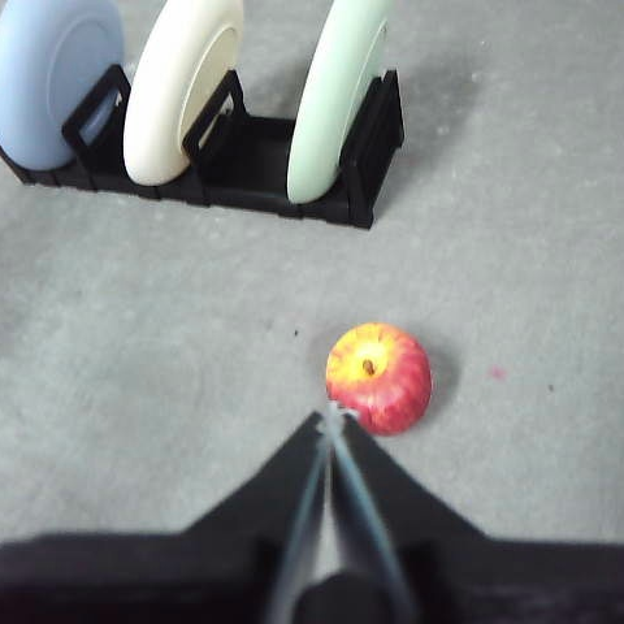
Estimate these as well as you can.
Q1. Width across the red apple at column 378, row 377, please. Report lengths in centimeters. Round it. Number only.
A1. 7

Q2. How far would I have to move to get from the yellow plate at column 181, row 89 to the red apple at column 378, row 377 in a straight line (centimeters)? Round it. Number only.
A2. 27

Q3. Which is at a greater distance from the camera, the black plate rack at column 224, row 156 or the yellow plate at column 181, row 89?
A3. black plate rack

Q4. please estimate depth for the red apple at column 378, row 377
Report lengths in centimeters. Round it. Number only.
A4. 37

